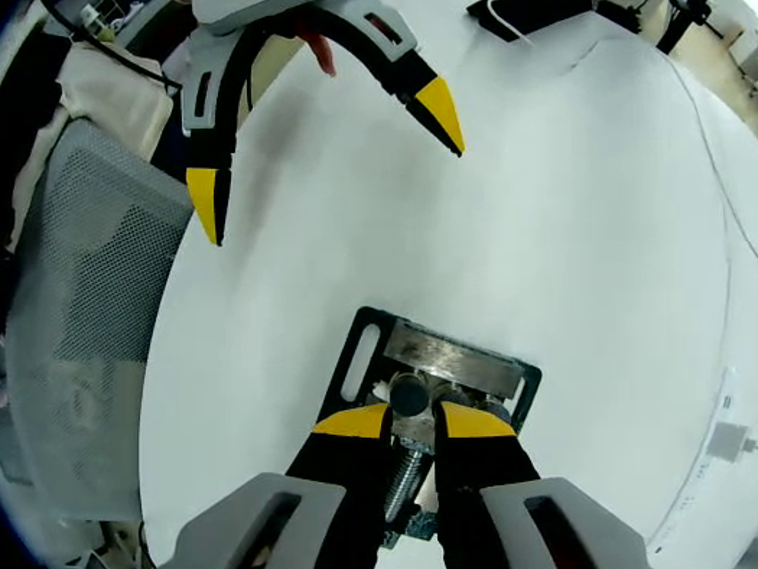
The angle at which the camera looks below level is 80 degrees.
